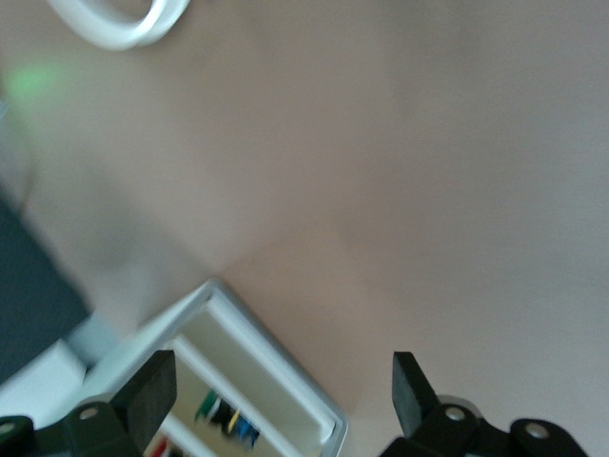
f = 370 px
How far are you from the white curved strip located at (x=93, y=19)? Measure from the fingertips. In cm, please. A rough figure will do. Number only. 33
